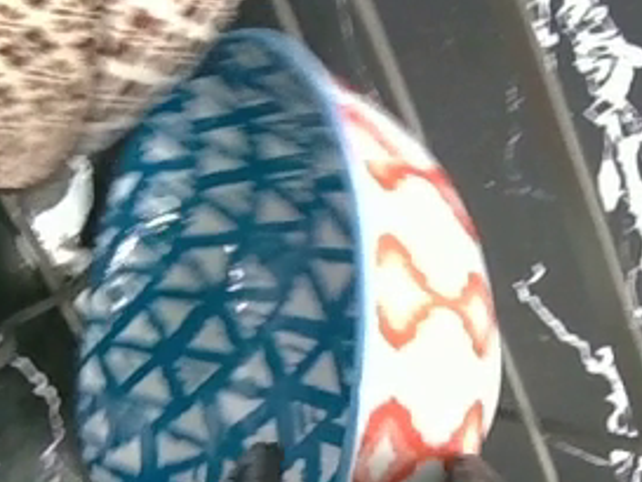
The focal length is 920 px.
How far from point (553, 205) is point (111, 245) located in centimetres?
14.5

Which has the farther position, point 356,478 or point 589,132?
point 589,132

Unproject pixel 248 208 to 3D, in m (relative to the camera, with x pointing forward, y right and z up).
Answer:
(0.204, -0.016, 0.007)

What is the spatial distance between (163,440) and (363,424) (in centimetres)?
8.6

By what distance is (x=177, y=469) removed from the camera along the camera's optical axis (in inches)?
7.84

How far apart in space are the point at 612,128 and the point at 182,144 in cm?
15.9

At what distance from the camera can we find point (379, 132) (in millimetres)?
154

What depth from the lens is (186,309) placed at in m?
0.210

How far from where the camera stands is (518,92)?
0.951ft

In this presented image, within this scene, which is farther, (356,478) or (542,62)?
(542,62)

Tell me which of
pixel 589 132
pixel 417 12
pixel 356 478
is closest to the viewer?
pixel 356 478

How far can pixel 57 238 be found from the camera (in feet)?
0.798

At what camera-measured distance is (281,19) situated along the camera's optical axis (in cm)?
26.4

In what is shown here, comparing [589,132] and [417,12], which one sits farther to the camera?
[589,132]

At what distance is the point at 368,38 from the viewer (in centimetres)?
27.3

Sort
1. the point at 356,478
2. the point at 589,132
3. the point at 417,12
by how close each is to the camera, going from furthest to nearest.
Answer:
the point at 589,132 → the point at 417,12 → the point at 356,478

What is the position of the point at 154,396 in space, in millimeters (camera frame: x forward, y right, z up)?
(207, -37, -35)

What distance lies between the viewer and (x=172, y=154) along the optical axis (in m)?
0.207

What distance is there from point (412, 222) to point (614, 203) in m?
0.179

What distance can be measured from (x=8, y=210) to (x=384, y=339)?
0.140 metres

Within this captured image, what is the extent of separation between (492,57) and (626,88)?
0.168 ft

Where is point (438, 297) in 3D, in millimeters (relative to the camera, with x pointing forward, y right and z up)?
(141, 18, -9)

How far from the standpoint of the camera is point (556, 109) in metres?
0.295
